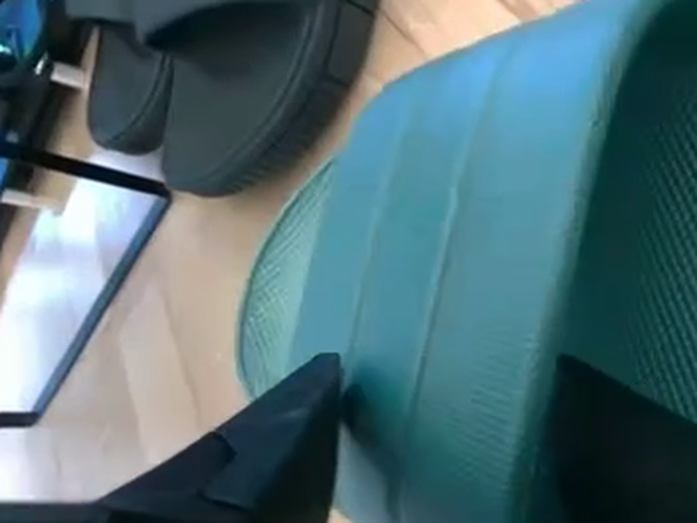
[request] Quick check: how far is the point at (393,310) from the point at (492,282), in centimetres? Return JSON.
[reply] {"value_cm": 2.2}
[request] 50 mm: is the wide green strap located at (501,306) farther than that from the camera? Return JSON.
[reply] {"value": true}
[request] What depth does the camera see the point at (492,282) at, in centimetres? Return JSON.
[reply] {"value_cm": 8.9}
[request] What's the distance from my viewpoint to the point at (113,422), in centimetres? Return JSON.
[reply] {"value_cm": 32.5}
